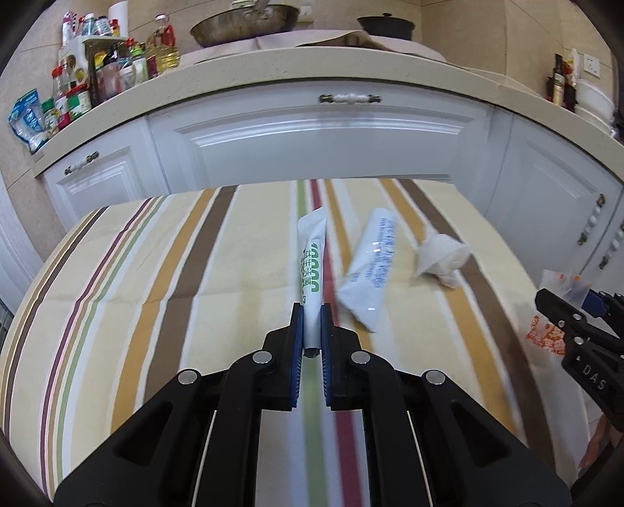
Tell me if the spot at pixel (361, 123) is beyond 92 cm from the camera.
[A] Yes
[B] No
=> B
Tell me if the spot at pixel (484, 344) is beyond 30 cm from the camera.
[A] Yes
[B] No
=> B
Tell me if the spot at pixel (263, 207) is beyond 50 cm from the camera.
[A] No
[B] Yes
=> A
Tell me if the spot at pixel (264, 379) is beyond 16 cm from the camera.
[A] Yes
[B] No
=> B
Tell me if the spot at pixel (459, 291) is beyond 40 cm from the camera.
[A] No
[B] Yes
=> A
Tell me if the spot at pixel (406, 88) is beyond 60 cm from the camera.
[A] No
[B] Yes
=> A
